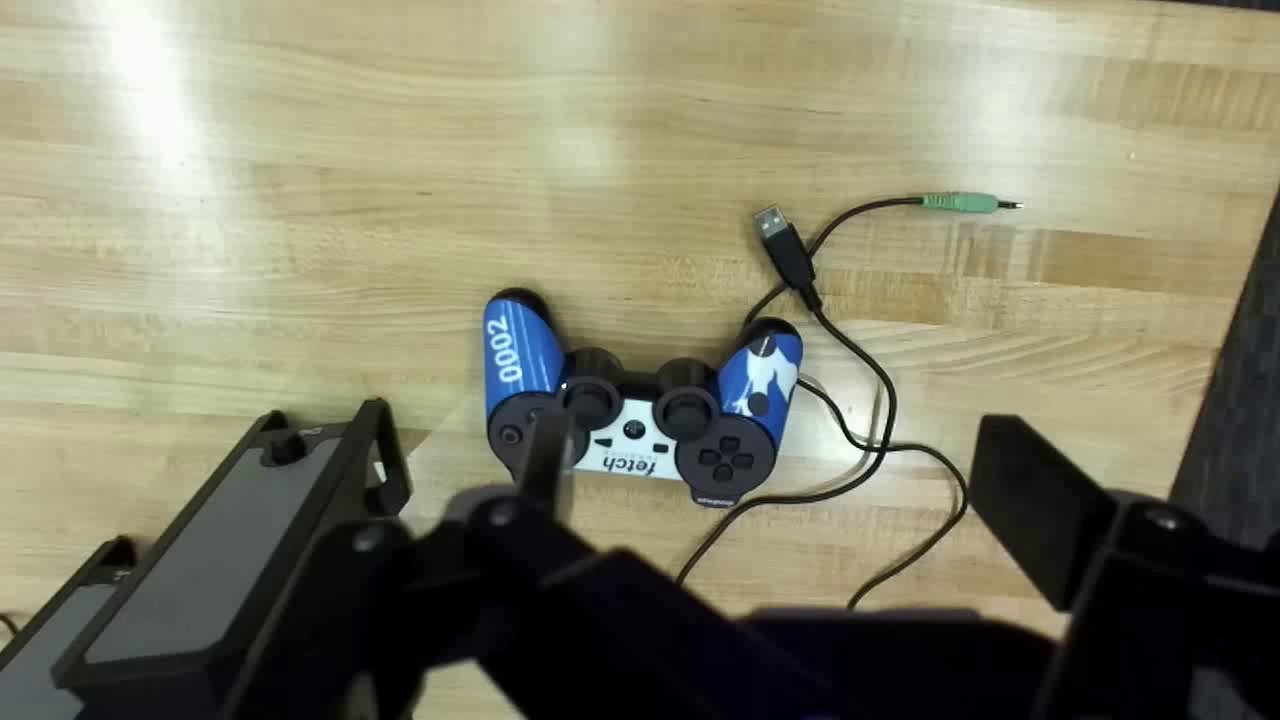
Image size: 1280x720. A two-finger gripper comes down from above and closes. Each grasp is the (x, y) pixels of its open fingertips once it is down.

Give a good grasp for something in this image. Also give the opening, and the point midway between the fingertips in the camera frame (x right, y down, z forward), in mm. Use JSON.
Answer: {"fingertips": [[626, 481], [643, 343]], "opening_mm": 72, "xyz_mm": [-3, 26, 352]}

